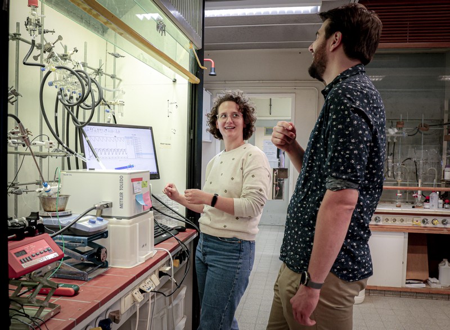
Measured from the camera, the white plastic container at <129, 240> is 219 cm away.
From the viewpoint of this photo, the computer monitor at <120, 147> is 289 cm away.
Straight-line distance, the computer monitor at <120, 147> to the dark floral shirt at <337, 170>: 153 cm.
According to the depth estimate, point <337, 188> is 171 cm from the camera.
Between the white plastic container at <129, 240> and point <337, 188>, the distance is 97 cm.
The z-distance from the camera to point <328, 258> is 174 cm.
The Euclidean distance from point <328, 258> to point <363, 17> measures 89 cm.
